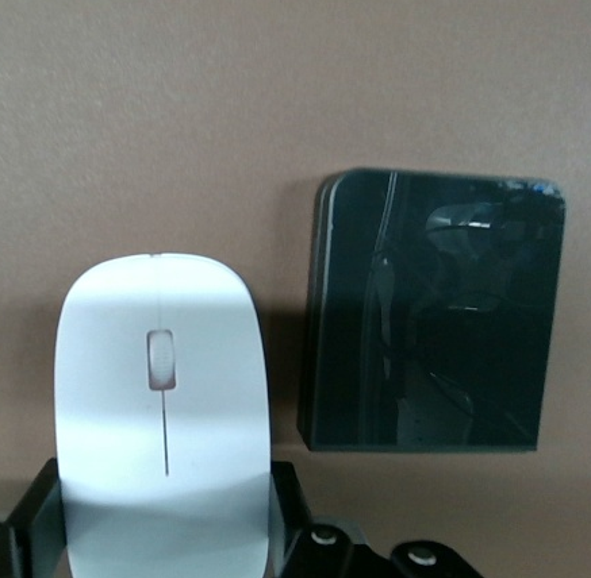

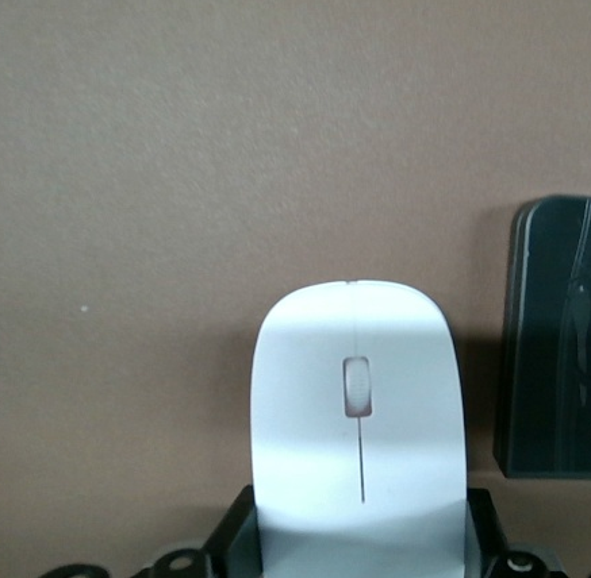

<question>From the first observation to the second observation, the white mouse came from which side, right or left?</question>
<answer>left</answer>
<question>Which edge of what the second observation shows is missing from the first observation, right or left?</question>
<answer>left</answer>
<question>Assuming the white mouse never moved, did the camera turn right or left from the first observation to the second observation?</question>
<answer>left</answer>
